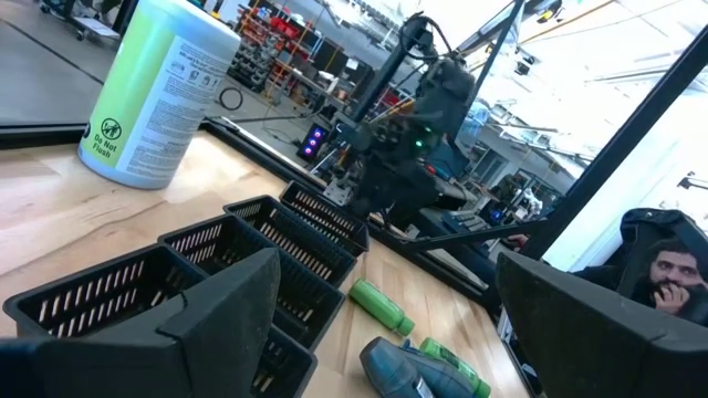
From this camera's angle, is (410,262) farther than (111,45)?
No

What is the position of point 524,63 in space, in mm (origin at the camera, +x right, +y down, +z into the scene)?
(2054, -1703, 4351)

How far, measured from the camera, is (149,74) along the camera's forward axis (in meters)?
0.379

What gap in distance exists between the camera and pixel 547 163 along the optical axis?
13.568 ft

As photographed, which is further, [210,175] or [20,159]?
[210,175]

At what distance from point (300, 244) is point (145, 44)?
28.2cm

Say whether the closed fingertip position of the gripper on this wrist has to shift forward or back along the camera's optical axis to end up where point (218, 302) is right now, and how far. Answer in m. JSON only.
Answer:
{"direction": "back", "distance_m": 0.039}

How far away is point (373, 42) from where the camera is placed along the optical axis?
447.5cm

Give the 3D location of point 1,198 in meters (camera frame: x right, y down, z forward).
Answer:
(-0.310, -0.004, 0.310)

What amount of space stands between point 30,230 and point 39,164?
111 millimetres

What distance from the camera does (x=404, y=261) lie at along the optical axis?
77.8 centimetres

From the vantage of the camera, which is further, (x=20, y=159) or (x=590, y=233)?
(x=590, y=233)

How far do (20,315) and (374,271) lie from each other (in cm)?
49.6

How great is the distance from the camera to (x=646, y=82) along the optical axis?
3.909 metres

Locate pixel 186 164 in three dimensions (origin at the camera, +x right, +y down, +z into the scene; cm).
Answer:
(-27.6, -6.2, 57.6)

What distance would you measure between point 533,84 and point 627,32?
1007mm

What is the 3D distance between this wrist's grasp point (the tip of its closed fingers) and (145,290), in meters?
0.259

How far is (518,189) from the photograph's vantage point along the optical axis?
13.244ft

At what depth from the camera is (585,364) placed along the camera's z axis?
0.072 m

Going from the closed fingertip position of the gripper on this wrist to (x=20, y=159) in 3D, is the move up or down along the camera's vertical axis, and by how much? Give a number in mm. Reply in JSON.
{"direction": "up", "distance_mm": 63}

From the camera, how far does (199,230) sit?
34.4 cm

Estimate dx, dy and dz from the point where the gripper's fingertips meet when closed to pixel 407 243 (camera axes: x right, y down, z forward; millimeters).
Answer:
(106, 75, 712)

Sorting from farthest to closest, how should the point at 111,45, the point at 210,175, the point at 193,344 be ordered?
the point at 111,45 > the point at 210,175 > the point at 193,344

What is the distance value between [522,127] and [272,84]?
3164mm

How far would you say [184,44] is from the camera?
0.373 metres

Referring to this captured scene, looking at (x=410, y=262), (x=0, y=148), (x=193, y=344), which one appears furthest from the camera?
(x=410, y=262)

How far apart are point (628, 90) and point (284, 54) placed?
13.409 ft
